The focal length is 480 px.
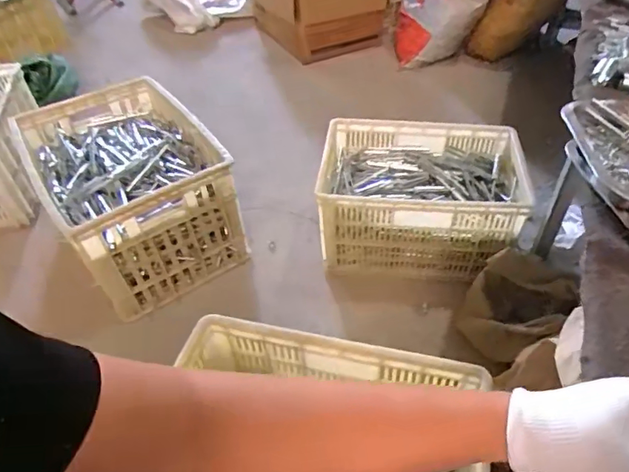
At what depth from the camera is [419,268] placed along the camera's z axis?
1.128 m

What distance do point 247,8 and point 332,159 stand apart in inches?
49.95

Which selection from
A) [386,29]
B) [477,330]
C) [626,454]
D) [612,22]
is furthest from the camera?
[386,29]

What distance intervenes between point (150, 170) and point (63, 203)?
18.3 centimetres

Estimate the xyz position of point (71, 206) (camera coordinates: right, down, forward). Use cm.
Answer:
(-50.3, -6.3, 105.2)

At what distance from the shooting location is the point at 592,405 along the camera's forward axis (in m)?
0.287

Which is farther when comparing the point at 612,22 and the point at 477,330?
the point at 477,330

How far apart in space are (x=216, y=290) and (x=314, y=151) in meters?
0.647

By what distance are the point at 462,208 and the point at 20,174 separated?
3.582 ft

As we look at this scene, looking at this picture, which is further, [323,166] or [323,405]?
[323,166]

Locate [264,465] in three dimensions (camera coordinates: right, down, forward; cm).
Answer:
(-3.1, 14.7, 31.5)

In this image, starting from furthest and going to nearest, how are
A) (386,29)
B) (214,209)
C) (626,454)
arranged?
1. (386,29)
2. (214,209)
3. (626,454)

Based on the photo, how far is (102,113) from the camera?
4.118 feet

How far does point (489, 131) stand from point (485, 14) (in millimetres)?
843

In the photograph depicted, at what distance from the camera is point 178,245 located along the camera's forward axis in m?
1.075

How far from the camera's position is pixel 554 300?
2.920 ft

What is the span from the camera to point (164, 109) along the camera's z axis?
1265 mm

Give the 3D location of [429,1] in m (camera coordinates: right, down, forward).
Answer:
(0.432, -0.879, 1.743)

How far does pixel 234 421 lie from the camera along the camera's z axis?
0.318m

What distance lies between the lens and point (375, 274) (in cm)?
110.4

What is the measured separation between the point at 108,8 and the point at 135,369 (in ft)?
8.519

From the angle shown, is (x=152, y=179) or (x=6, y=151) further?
(x=6, y=151)

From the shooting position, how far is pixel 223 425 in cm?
31.6
